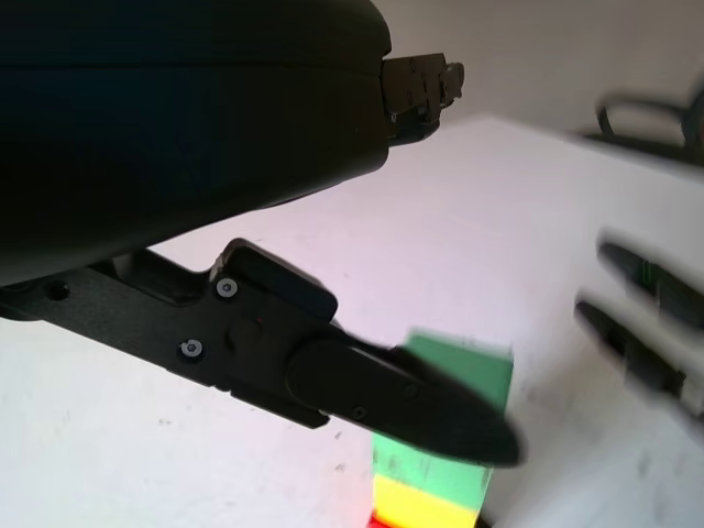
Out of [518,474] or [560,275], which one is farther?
[560,275]

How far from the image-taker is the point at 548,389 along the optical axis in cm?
32.5

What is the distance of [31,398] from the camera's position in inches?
12.97

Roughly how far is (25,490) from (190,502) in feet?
0.36

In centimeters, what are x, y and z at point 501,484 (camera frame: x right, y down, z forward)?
(9.6, 14.3, 27.3)

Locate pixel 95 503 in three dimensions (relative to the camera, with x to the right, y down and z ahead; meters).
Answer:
(-0.161, 0.153, 0.270)

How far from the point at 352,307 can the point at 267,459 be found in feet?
0.48

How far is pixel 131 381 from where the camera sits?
0.34 meters

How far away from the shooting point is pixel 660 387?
248 mm

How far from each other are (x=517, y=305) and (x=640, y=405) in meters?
0.12

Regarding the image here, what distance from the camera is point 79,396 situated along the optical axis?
33.1 cm

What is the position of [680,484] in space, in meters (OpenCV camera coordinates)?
(0.206, 0.140, 0.268)

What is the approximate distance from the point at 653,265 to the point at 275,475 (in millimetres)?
271

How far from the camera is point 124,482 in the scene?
280mm

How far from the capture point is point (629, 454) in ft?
0.93

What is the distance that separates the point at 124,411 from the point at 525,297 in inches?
13.88

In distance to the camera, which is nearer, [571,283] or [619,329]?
[619,329]

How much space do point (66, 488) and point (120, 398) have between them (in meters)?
0.07

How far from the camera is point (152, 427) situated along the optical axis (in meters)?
0.31

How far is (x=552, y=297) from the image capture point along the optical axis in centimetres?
40.6
